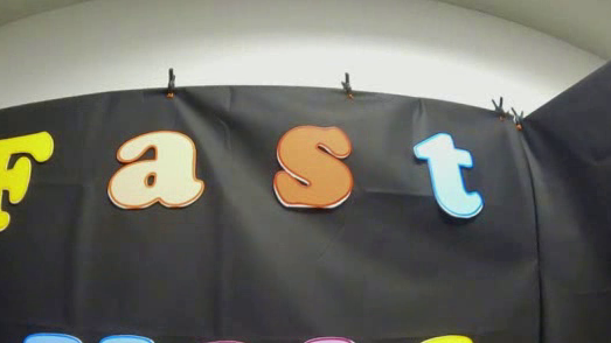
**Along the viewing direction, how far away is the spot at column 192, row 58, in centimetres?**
104.3

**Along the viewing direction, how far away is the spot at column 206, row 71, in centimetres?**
101.8

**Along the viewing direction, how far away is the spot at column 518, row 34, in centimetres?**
142.3

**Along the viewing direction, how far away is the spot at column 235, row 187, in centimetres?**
79.4

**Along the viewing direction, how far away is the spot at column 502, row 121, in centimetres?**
105.3

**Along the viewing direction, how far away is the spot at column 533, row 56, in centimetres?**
135.7

